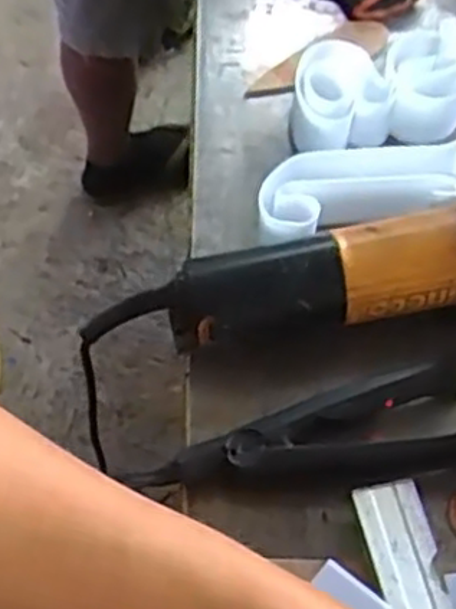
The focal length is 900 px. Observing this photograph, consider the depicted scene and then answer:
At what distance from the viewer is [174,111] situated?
1707 mm

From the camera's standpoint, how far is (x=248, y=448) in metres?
0.49

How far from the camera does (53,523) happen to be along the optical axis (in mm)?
284

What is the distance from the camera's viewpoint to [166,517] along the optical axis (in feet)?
1.02

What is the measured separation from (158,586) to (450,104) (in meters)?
0.44

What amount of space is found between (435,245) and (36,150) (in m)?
1.22

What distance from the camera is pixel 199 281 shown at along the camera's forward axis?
1.716 feet

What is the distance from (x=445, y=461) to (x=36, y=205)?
1.21m

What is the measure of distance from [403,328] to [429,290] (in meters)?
0.03

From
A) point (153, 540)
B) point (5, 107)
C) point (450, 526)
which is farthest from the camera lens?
point (5, 107)

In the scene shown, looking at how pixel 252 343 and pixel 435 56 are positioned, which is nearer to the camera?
pixel 252 343

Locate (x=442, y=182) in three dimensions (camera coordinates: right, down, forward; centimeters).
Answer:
(13.4, -7.5, 58.6)

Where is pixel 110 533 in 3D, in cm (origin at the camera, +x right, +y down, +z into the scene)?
(-4.0, 7.7, 29.4)

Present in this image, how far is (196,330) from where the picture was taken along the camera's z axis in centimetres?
52.5

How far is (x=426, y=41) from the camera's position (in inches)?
26.29

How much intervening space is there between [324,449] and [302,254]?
0.12 m

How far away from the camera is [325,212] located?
1.943 feet

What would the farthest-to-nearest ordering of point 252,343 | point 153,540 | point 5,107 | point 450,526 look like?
point 5,107 → point 252,343 → point 450,526 → point 153,540

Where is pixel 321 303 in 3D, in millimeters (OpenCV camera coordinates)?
(54, 0, 532)

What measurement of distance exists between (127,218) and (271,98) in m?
0.91

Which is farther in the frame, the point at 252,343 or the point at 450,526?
the point at 252,343

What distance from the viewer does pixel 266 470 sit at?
1.606ft
